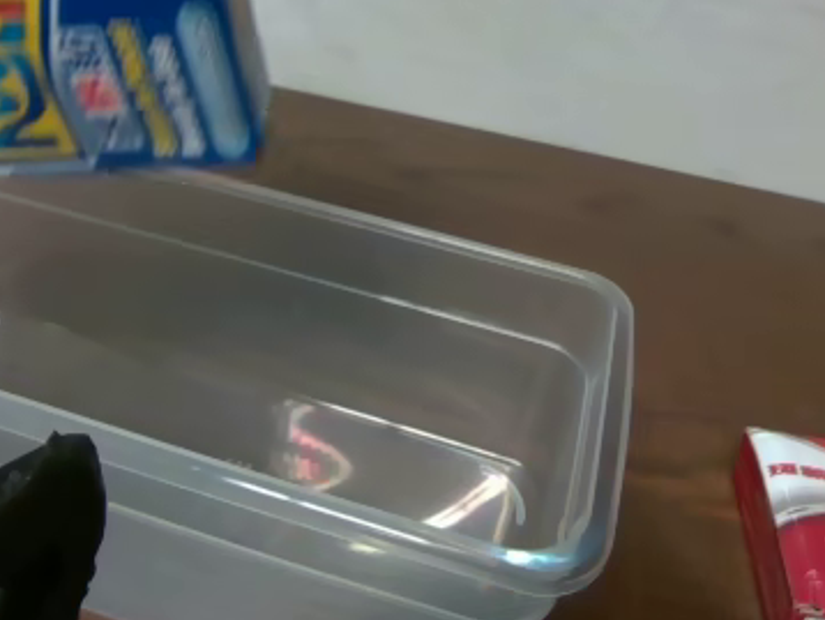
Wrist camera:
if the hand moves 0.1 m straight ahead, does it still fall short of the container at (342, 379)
Yes
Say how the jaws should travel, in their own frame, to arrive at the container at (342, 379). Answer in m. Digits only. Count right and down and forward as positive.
[-0.06, 0.14, 0.22]
